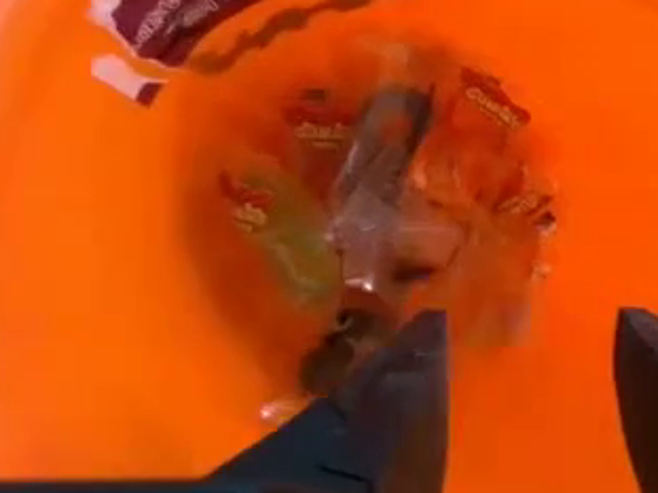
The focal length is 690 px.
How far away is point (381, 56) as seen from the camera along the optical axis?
21.4 centimetres

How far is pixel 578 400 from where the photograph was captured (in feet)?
0.571

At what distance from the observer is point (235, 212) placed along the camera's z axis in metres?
0.216

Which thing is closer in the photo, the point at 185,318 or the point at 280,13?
the point at 280,13

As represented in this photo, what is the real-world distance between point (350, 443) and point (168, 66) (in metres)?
0.111

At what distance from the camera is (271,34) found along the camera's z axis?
188 mm

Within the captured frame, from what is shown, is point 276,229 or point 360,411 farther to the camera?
point 276,229

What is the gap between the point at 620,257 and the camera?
0.181 metres

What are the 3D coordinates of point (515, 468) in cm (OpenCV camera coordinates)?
(4.8, 5.7, 17.2)

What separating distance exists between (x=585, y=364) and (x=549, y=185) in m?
0.067

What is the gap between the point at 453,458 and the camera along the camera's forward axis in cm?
18.6

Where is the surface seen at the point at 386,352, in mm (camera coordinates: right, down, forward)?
(8, 13, 88)

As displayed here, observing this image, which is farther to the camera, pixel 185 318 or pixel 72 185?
pixel 185 318

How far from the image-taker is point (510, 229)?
0.738 feet

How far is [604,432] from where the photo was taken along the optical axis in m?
0.161

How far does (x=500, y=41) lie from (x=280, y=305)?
106mm

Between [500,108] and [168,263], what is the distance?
10.9 cm

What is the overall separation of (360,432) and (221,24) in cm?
11.5

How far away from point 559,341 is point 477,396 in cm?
3.0

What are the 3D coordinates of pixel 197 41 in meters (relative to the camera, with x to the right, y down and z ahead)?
(-0.027, -0.045, 0.157)

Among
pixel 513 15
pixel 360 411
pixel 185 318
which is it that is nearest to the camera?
pixel 360 411

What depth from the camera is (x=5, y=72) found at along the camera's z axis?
0.110m

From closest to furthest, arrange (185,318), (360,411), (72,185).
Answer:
(360,411) → (72,185) → (185,318)
